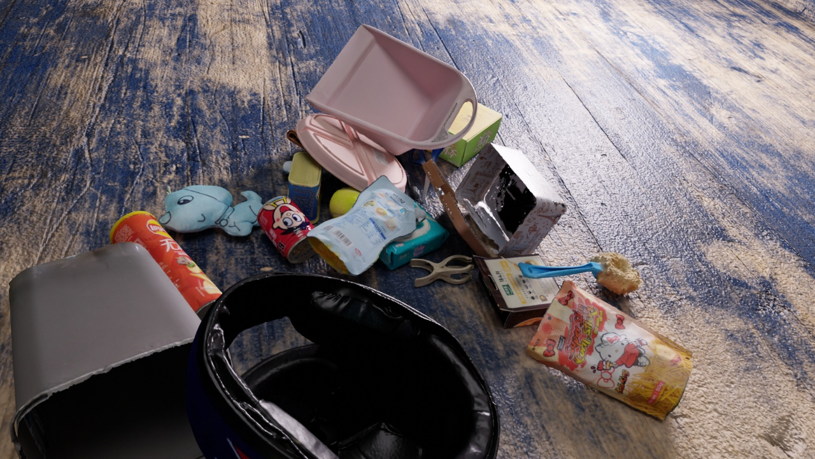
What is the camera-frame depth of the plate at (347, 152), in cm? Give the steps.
Edges: (298, 121), (403, 191)
Physical size across the line of sight ≈ 22.8 cm
Size in pixels = √((403 - 298)² + (191 - 121)²) = 126 px
Focal length ≈ 580 px
Depth = focal length · physical size / size in pixels = 580 · 22.8 / 126 = 105.0 cm
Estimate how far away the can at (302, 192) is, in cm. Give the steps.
Edges: (300, 151), (313, 224)
Physical size across the line of sight ≈ 12.7 cm
Size in pixels = √((313 - 300)² + (224 - 151)²) = 74 px
Depth = focal length · physical size / size in pixels = 580 · 12.7 / 74 = 99.5 cm
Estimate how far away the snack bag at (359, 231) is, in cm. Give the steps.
Edges: (325, 261), (406, 195)
Physical size across the line of sight ≈ 16.4 cm
Size in pixels = √((406 - 325)² + (261 - 195)²) = 104 px
Depth = focal length · physical size / size in pixels = 580 · 16.4 / 104 = 91.5 cm
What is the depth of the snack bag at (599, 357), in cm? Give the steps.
Edges: (544, 315), (684, 390)
Physical size across the line of sight ≈ 22.8 cm
Size in pixels = √((684 - 544)² + (390 - 315)²) = 159 px
Depth = focal length · physical size / size in pixels = 580 · 22.8 / 159 = 83.2 cm
